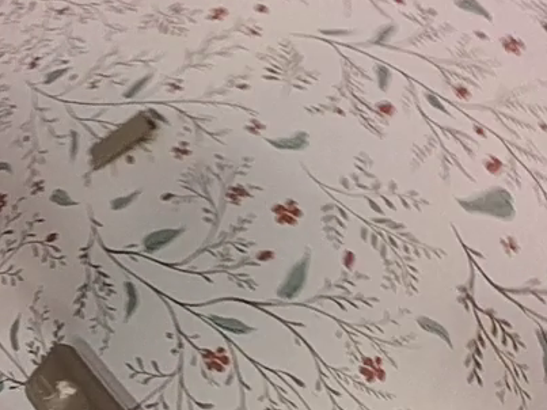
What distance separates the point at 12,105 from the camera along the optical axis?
0.404m

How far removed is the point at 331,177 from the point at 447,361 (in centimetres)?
12.7

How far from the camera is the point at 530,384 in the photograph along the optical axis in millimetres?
204

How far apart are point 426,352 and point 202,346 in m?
0.126

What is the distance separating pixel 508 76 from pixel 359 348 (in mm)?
201

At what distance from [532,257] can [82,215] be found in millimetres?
300

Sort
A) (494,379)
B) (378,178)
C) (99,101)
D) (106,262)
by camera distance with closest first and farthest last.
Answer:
(494,379) → (378,178) → (106,262) → (99,101)

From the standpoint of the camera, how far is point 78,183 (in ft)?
1.098

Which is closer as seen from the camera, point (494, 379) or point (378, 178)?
point (494, 379)

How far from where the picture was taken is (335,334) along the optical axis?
24.2 cm

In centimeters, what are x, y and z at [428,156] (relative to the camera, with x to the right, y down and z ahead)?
(9.4, -3.0, 27.0)

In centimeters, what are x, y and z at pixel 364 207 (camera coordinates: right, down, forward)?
(5.3, 0.1, 26.8)

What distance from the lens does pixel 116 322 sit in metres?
0.278

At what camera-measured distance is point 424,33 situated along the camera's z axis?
308mm

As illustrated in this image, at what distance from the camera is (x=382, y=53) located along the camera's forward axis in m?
0.310

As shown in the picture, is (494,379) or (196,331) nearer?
(494,379)

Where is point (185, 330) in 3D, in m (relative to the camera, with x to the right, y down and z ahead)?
(-0.052, 0.074, 0.264)

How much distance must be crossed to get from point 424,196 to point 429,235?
0.079ft

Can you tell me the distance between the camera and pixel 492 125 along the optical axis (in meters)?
0.267

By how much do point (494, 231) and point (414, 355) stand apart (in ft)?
0.269

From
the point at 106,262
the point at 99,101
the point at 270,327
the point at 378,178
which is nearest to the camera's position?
the point at 270,327

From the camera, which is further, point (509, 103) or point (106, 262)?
point (106, 262)

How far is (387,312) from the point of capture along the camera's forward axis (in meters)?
0.240
